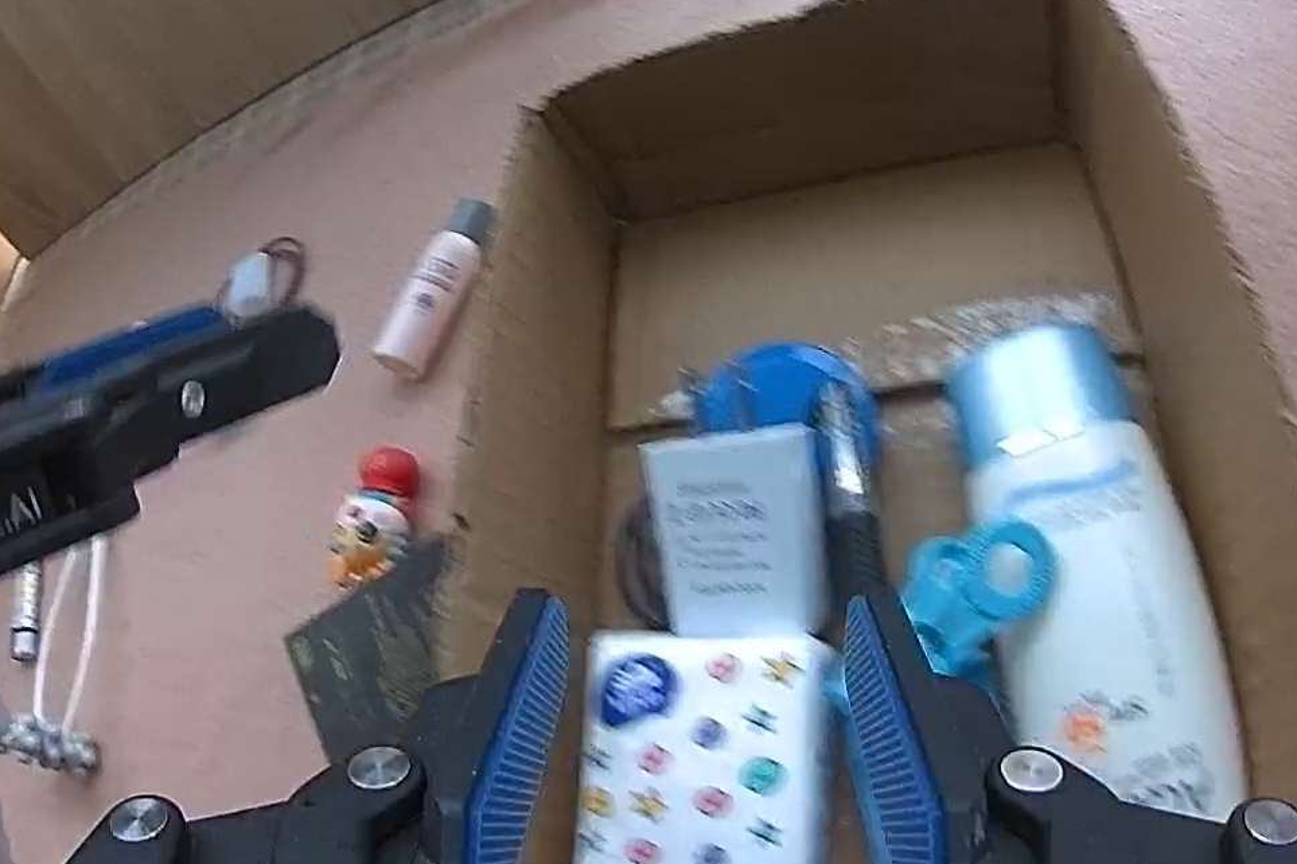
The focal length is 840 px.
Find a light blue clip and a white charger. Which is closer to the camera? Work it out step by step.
Light blue clip: at (970, 568), depth ≈ 16.0 cm
White charger: at (732, 525), depth ≈ 18.3 cm
Compare the depths: 16.0 < 18.3
Closer to the camera: light blue clip
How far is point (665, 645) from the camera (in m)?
0.176
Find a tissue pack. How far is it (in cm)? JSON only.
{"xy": [698, 797], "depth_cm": 16.0}
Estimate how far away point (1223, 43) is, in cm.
23.0
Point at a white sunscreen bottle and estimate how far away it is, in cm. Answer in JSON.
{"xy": [1086, 538], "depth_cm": 15.4}
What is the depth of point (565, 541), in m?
0.211
